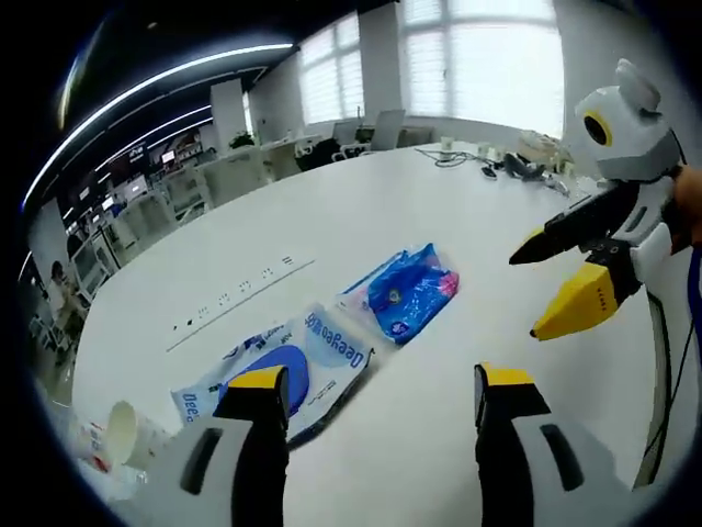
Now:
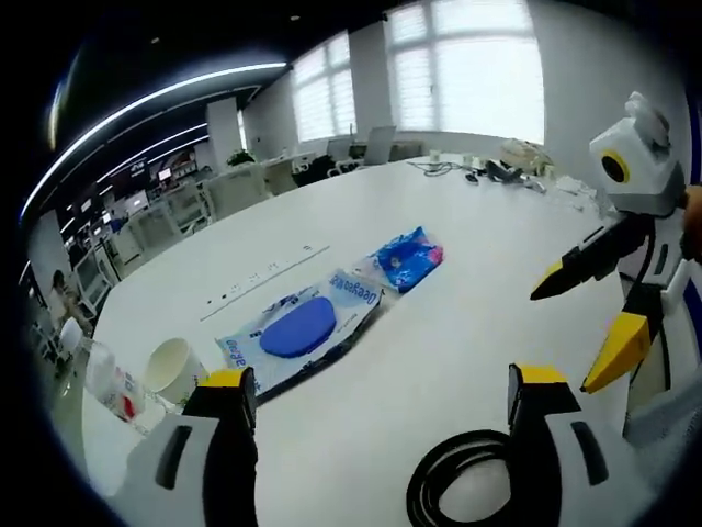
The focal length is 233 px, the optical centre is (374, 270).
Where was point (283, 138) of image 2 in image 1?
[289, 120]
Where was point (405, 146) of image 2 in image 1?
[414, 132]
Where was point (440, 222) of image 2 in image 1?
[453, 229]
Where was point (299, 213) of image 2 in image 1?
[289, 209]
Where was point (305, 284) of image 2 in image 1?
[277, 321]
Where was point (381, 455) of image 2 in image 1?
out of view
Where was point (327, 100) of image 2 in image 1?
[335, 82]
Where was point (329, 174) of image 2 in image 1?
[334, 158]
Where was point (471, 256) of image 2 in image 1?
[492, 285]
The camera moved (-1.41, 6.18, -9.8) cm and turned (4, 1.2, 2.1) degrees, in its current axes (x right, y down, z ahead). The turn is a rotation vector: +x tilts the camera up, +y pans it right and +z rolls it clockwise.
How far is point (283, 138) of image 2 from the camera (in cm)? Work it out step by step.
Same point in image 1: (289, 120)
Lens distortion: too large to triangulate
Estimated depth ≈ 410.1 cm
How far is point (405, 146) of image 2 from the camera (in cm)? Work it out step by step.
Same point in image 1: (414, 132)
Lens distortion: too large to triangulate
Estimated depth ≈ 213.7 cm
